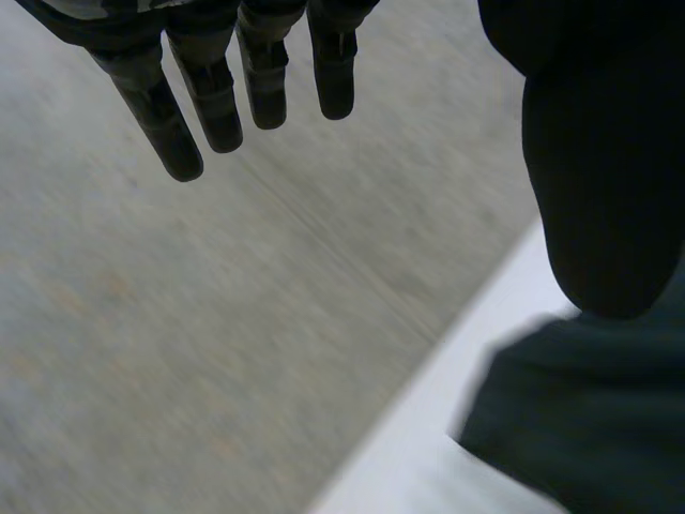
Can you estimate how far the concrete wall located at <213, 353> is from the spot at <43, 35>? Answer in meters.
That's roughly 0.494m.
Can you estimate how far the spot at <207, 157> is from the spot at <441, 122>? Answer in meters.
That's roughly 0.376m.
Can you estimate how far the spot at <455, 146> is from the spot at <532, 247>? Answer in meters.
That's roughly 0.205m.
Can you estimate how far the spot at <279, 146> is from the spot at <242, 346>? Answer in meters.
That's roughly 0.297m.
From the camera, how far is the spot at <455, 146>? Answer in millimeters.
Estimated at 691mm.
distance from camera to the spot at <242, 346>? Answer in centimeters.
Estimated at 58.5cm.
